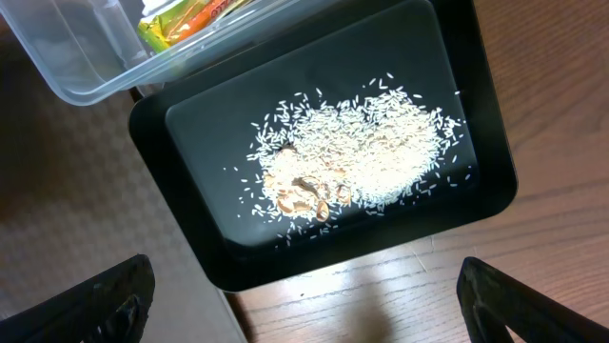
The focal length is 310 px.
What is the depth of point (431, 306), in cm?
31.4
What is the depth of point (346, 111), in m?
0.264
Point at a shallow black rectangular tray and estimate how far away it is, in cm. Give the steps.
Pixel: (411, 38)
Endpoints: (159, 186), (492, 87)
Span in pixels = sqrt((492 - 159)**2 + (186 - 87)**2) = 347 px
Real span ~ 27.2 cm
Distance from the camera = focal length * real span / span in pixels = 310 * 27.2 / 347 = 24.3 cm
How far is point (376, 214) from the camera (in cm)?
28.8
